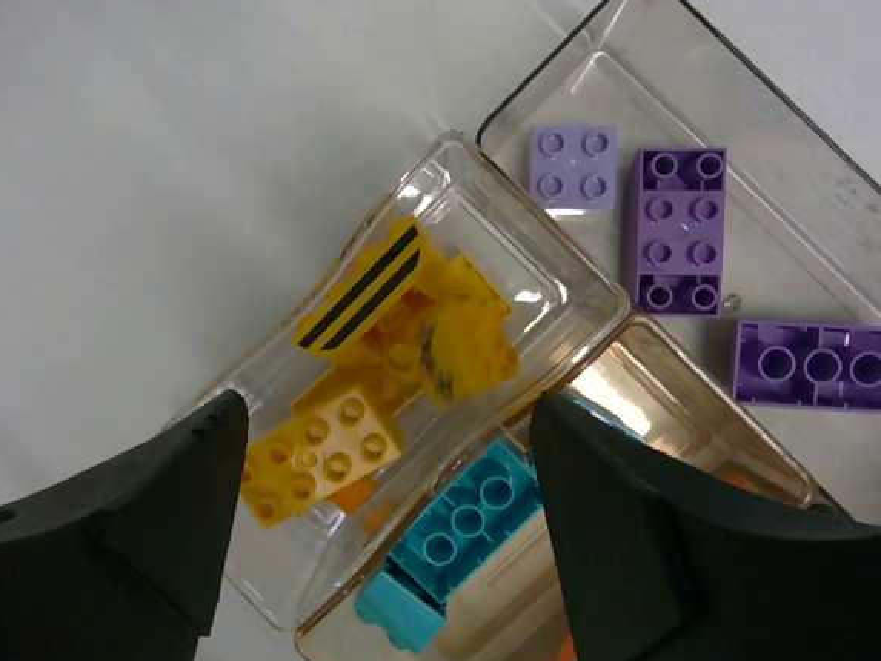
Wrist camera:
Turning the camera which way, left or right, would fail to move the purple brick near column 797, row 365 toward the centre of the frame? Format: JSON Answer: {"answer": "left"}
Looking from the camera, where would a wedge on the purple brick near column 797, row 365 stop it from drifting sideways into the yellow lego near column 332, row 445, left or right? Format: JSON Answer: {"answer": "left"}
